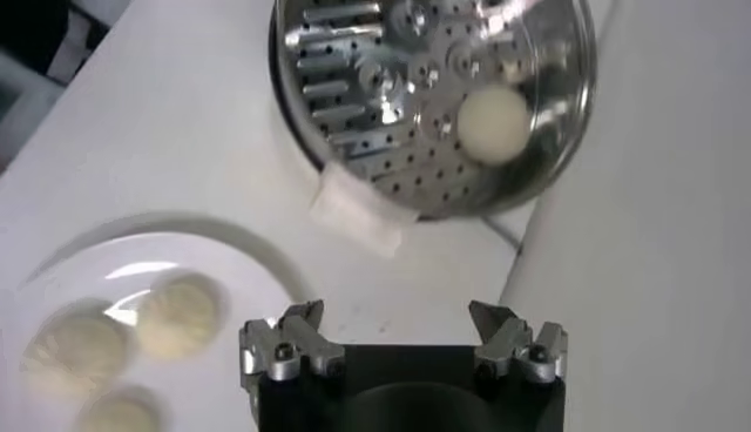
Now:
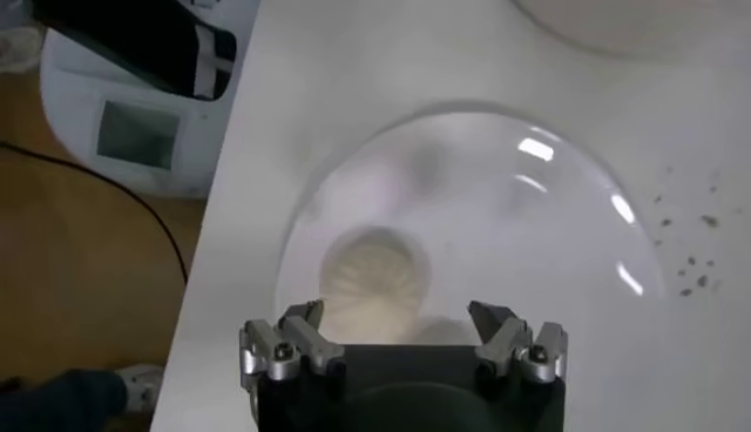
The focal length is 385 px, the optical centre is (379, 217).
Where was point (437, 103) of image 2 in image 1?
[197, 214]
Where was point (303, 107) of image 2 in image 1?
[77, 188]
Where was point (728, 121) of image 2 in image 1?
[411, 279]
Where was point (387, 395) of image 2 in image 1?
on the gripper
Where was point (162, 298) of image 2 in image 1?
out of view
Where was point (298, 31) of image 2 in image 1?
[96, 123]
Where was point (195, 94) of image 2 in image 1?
[49, 74]
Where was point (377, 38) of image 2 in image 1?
[164, 149]
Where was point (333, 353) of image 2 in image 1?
on the gripper
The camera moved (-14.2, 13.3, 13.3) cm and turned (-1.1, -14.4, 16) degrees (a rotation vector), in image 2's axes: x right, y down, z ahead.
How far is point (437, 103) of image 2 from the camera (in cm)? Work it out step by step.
Same point in image 1: (197, 214)
Lens distortion: small
Without the rotation = (197, 214) rotated by (1.1, 14.4, -16) degrees = (308, 241)
Shift in y = 241 - 103 = 138 px
Pixels from centre = 241 - 217 = 24 px
Depth = (focal length · move down - pixels from centre · move ahead) / shift = (385 · 13.3 - 24 · 13.3) / 138 = (5120.5 - 319.2) / 138 = 4801.3 / 138 = 34.8 cm
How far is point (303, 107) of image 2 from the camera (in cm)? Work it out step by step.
Same point in image 1: (77, 188)
Lens distortion: small
Without the rotation = (77, 188) rotated by (1.1, 14.4, -16) degrees = (211, 246)
Shift in y = 246 - 107 = 139 px
Pixels from centre = 246 - 217 = 29 px
Depth = (focal length · move down - pixels from centre · move ahead) / shift = (385 · 13.3 - 29 · 13.3) / 139 = (5120.5 - 385.7) / 139 = 4734.8 / 139 = 34.1 cm
